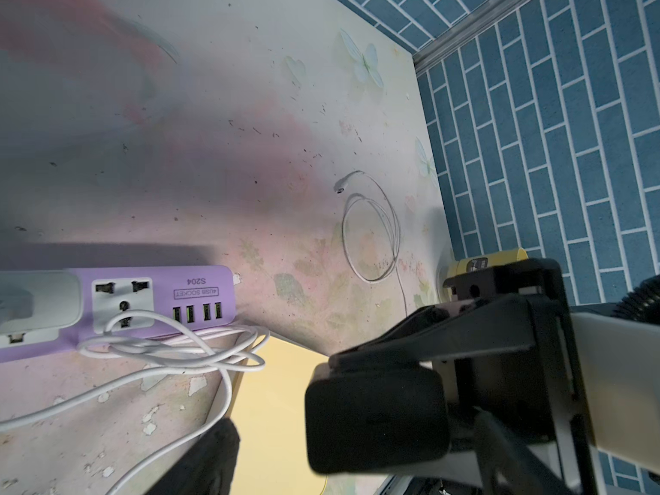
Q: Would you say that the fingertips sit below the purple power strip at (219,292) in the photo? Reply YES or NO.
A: YES
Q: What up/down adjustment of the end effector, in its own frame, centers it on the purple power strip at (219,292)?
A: 5.0 centimeters down
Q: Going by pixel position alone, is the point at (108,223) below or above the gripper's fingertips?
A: above
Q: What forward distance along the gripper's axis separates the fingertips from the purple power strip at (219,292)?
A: 14.6 centimeters
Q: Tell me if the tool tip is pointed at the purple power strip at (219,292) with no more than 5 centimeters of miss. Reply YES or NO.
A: NO
